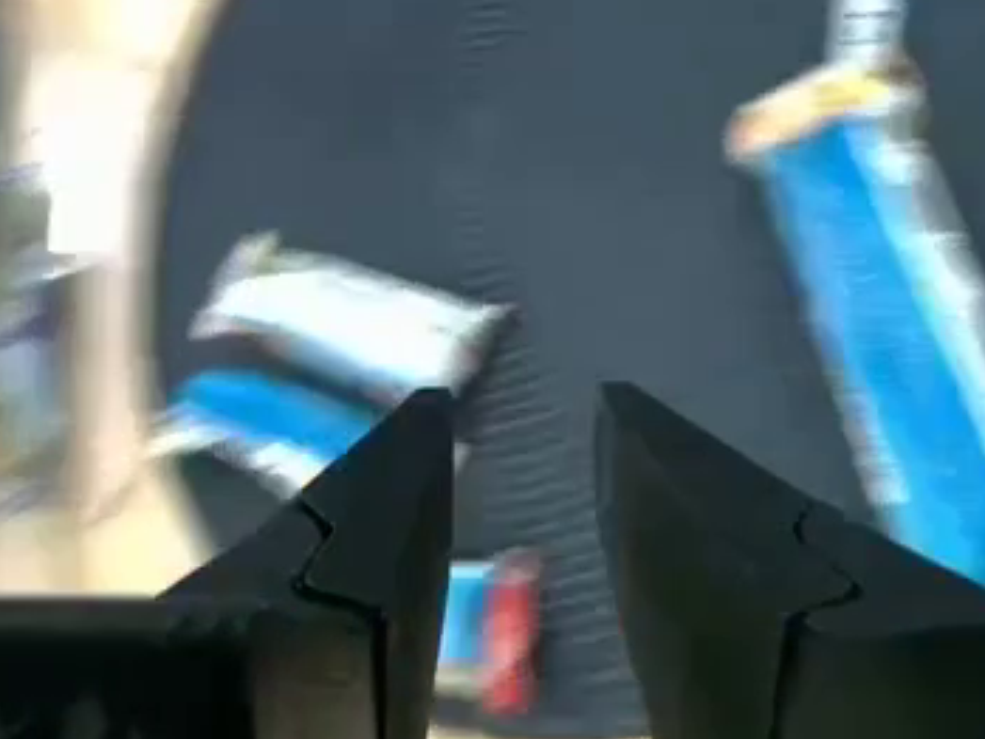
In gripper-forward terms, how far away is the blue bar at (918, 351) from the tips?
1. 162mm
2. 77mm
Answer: 2.
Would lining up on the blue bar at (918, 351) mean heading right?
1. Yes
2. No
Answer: 1.
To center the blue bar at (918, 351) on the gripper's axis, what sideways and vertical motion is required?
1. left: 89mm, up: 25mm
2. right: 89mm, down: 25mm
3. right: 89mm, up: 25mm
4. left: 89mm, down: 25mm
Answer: 2.
